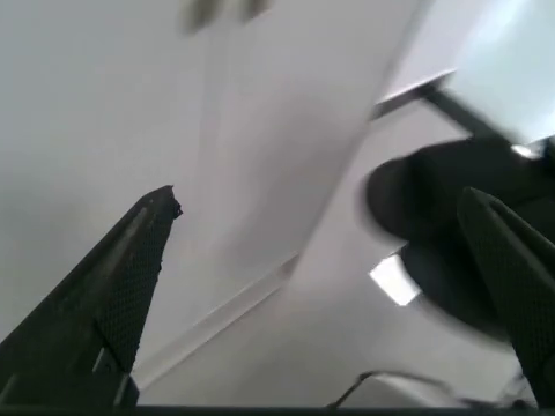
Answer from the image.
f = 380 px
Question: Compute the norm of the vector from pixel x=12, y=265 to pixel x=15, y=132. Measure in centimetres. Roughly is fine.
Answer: Approximately 8 centimetres.

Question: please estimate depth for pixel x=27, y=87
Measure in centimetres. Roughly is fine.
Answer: Approximately 17 centimetres.

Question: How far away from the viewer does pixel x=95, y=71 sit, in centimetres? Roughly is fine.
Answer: Approximately 19 centimetres.

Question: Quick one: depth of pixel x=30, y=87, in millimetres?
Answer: Approximately 170 millimetres.

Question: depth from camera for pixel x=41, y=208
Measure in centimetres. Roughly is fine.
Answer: Approximately 21 centimetres.

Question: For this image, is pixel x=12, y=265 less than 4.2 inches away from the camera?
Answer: No.

